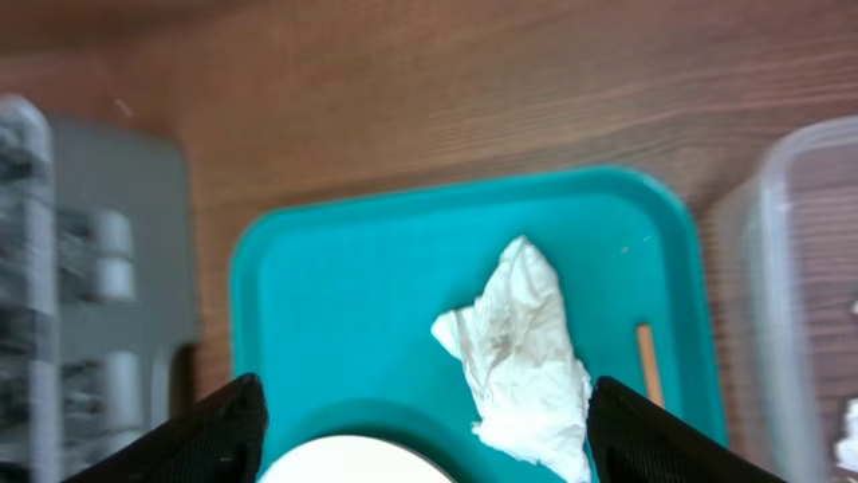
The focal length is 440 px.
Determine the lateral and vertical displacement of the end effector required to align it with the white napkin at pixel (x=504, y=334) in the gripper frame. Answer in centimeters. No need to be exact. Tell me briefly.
The gripper should go 5 cm right and 8 cm down.

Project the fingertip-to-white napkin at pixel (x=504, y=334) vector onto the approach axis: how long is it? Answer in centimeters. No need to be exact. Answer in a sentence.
Ignoring sideways offset, the white napkin at pixel (x=504, y=334) is ahead of the fingertips along the gripper's pointing direction by 14 cm.

